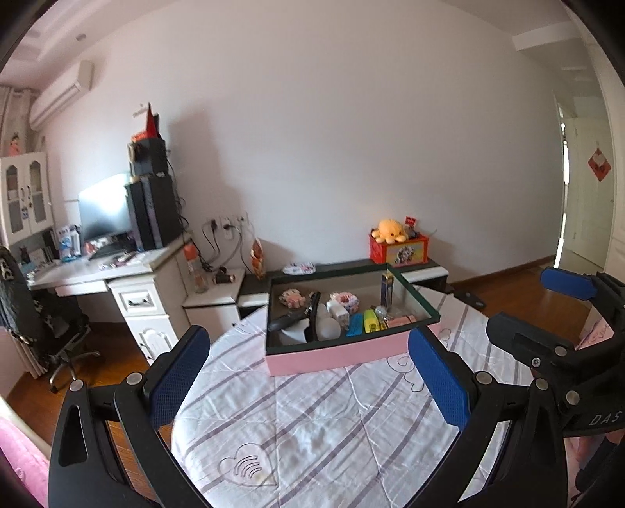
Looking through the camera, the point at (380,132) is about 129 cm away.
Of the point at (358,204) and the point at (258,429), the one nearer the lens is the point at (258,429).
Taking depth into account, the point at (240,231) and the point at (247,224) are 6 cm apart.
